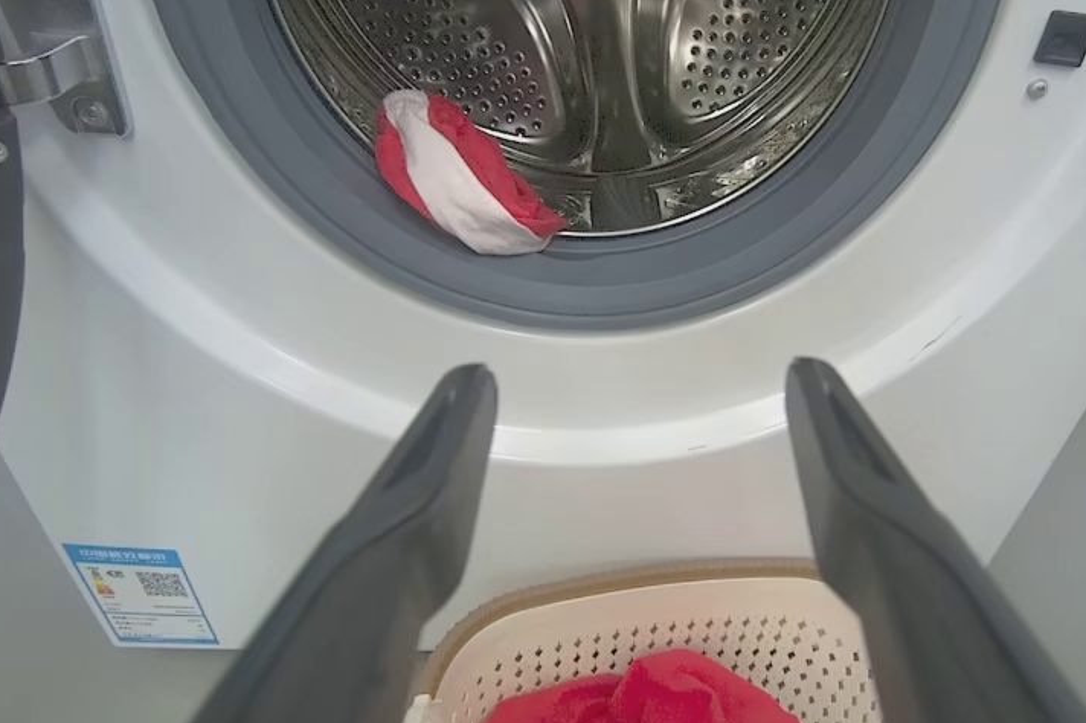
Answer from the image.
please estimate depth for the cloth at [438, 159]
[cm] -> 37.5 cm from the camera.
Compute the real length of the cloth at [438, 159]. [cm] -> I'd put the cloth at [438, 159] at 11.1 cm.
